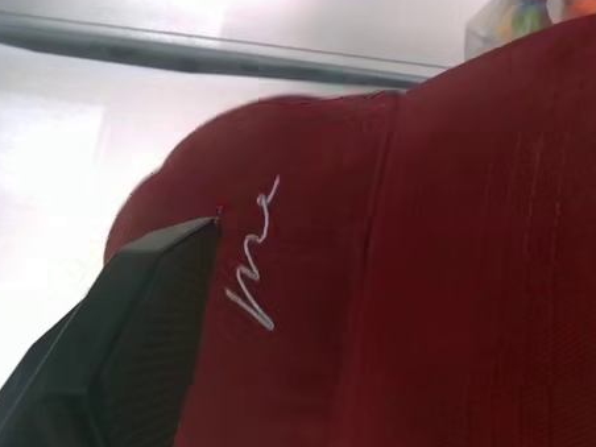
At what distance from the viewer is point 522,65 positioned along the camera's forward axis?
0.344 ft

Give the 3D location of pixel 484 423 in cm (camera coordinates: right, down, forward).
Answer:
(3.2, 3.4, 8.8)

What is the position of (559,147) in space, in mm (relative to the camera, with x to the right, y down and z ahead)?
(47, -14, 89)

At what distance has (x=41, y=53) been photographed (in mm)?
970

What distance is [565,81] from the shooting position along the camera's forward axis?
9.3cm

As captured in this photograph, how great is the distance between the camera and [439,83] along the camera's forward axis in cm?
13.6

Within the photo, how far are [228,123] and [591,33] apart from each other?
12.5cm

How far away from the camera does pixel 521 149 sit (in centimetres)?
9.5

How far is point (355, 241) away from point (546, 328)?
2.49 inches

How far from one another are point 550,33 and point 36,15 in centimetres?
107.3

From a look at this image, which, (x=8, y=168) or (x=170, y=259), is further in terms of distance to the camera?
(x=8, y=168)

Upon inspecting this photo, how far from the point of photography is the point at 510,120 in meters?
0.100

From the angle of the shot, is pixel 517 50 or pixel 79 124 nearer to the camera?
pixel 517 50

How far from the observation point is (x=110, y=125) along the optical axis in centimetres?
95.5

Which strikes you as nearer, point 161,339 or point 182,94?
point 161,339

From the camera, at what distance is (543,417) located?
3.22 inches

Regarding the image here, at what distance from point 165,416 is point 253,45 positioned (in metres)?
0.947

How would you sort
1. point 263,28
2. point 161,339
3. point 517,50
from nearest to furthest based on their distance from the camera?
1. point 161,339
2. point 517,50
3. point 263,28

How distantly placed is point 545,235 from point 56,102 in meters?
1.019

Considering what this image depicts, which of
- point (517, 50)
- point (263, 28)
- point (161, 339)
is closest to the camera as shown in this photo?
point (161, 339)

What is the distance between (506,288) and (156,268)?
0.059 meters

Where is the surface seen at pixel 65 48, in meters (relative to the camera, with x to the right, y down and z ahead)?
(-0.428, -0.325, 0.975)

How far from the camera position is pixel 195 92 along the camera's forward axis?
965 mm
